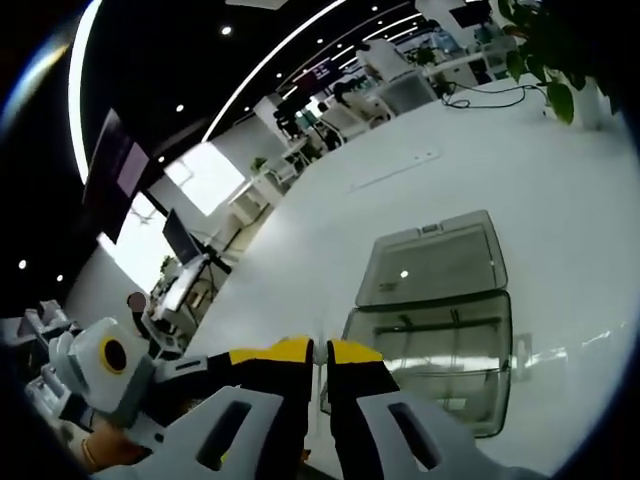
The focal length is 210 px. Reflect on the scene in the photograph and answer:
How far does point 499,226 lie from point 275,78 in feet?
19.51

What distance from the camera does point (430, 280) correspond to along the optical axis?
0.646ft

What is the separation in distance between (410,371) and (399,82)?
1.77 metres

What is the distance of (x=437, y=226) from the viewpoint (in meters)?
0.24

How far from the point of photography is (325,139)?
3.59m

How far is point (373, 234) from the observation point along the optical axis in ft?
1.19

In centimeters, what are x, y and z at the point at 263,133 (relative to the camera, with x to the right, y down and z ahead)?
(-169.0, -327.6, 548.4)

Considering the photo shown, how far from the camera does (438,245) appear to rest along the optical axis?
221mm

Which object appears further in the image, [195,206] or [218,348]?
[195,206]

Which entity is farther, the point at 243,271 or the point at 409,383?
the point at 243,271

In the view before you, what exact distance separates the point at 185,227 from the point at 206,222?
4.31 m

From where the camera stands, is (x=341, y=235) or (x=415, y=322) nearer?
(x=415, y=322)

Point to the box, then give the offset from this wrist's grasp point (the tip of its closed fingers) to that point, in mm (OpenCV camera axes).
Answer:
[440, 350], offset (111, 40, 36)

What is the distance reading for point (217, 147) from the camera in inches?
185.09

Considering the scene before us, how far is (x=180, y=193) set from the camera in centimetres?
408.6

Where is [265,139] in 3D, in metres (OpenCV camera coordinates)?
(-1.616, -3.071, 5.512)

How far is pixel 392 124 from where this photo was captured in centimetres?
79.5

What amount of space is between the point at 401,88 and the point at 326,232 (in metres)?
1.52
